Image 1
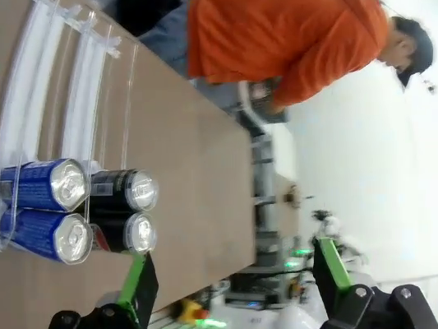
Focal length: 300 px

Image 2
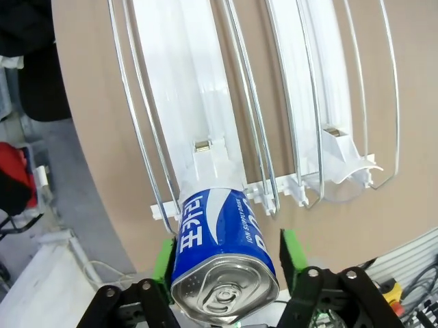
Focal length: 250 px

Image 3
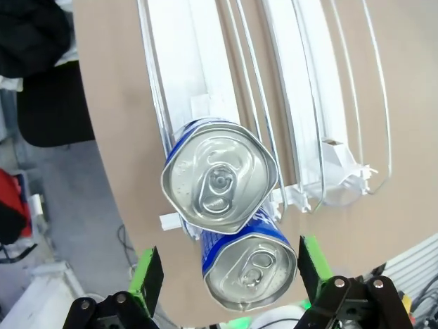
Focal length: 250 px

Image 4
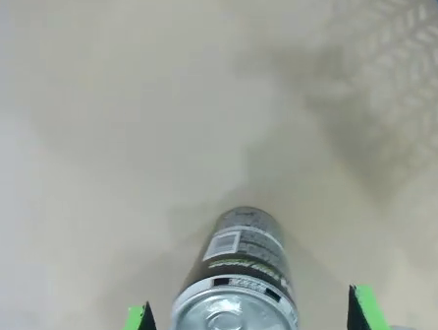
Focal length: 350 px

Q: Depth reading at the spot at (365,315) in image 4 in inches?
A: 4.2
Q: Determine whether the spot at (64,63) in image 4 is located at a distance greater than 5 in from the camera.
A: yes
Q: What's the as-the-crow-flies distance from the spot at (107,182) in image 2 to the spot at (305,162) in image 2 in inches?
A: 7.8
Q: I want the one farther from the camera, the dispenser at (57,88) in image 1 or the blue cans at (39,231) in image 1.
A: dispenser
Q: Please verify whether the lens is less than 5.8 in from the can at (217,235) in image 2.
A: yes
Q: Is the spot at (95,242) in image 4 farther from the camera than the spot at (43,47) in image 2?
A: no
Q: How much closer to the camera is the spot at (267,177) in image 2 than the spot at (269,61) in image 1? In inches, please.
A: 26.3
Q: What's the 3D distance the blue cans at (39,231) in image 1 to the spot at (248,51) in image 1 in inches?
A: 32.0
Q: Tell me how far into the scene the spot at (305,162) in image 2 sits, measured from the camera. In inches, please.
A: 9.1
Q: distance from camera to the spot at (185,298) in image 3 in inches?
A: 11.3
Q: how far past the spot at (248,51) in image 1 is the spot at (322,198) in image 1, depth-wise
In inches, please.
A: 134.9
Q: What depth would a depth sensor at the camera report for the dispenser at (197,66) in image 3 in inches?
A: 9.1
